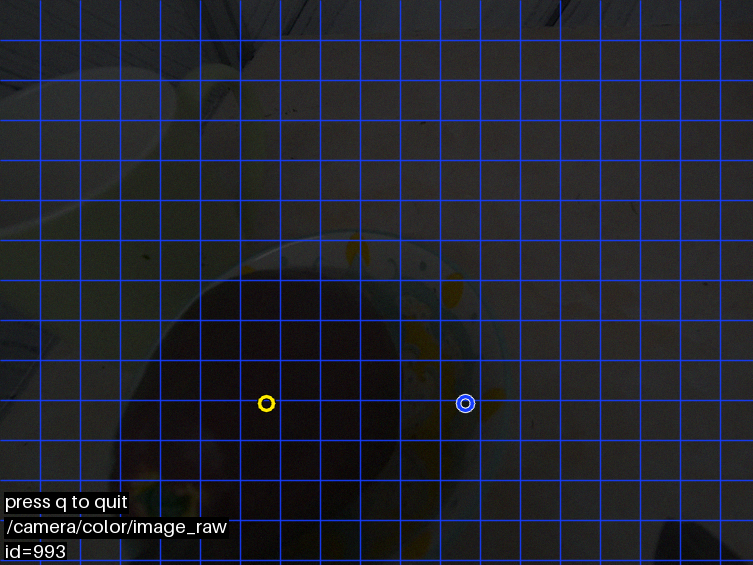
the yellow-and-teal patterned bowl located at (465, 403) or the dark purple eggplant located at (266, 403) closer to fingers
The dark purple eggplant
